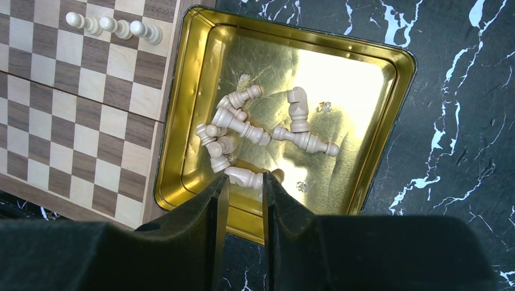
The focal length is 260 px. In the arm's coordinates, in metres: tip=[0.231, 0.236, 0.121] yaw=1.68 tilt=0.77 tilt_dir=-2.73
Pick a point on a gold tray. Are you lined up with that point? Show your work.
Gold tray: at (240, 51)
Where the gripper would land if lowered straight down: (278, 151)
Offset right in the picture ≈ -0.034 m
Offset up in the picture ≈ 0.090 m
Picture right, in the arm's axes = (cos(yaw), sin(yaw)) = (cos(1.68), sin(1.68)) = (-0.109, 0.994)
Picture up, in the arm's axes = (-sin(yaw), cos(yaw)) = (-0.994, -0.109)
Move = offset right × picture right + offset up × picture up = -0.034 × (-0.109, 0.994) + 0.090 × (-0.994, -0.109) = (-0.086, -0.044) m
New position = tip + move = (0.231, 0.236) + (-0.086, -0.044) = (0.145, 0.192) m
Distance to move = √((-0.086)² + (-0.044)²) = 0.097 m
Lined up (within 0.02 m)? 0.097 ≥ 0.02, so no
